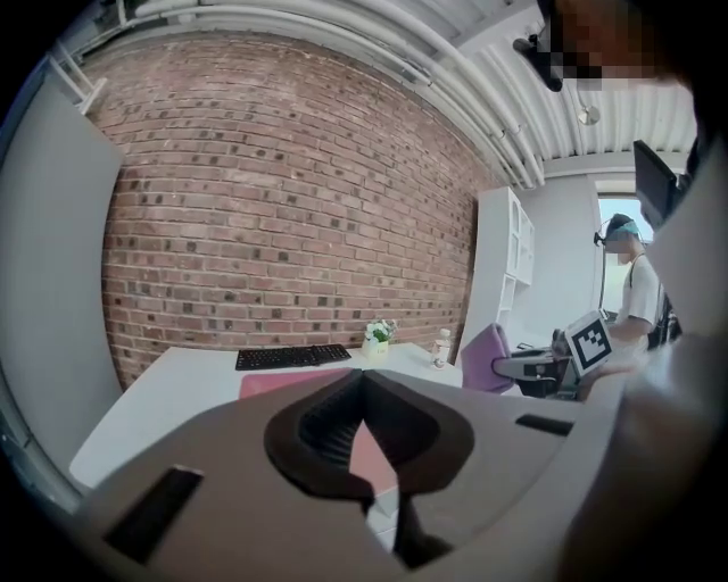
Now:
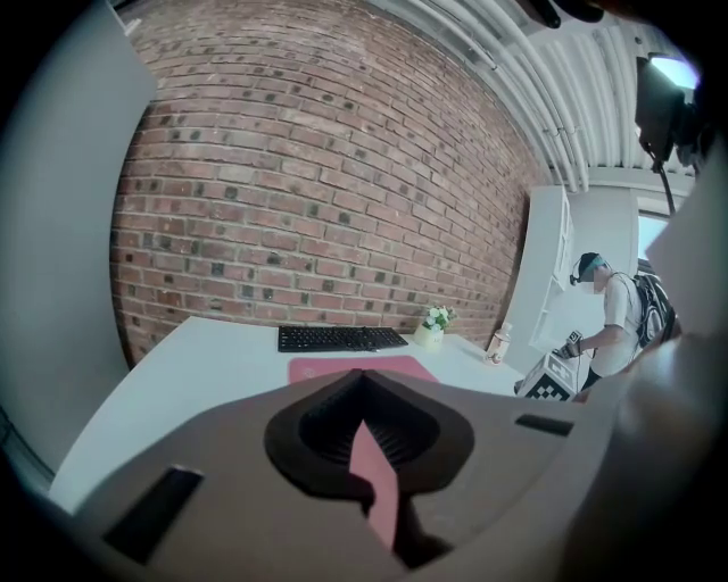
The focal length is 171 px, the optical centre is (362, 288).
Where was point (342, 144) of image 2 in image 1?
[276, 194]
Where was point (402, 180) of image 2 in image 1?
[332, 215]
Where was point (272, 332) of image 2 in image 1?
[234, 355]
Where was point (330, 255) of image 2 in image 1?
[274, 288]
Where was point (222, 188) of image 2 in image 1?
[184, 243]
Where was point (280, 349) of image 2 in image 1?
[237, 369]
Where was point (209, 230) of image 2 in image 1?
[178, 277]
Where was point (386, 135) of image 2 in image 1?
[314, 178]
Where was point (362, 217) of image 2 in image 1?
[298, 253]
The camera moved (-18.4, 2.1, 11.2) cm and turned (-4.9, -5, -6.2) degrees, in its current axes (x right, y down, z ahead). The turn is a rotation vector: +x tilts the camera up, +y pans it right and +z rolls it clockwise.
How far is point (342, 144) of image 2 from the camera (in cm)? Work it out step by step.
In image 1: (276, 194)
Lens distortion: too large to triangulate
Estimated depth ≈ 47.6 cm
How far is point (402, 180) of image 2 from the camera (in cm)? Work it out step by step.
In image 1: (332, 215)
Lens distortion: too large to triangulate
Estimated depth ≈ 58.7 cm
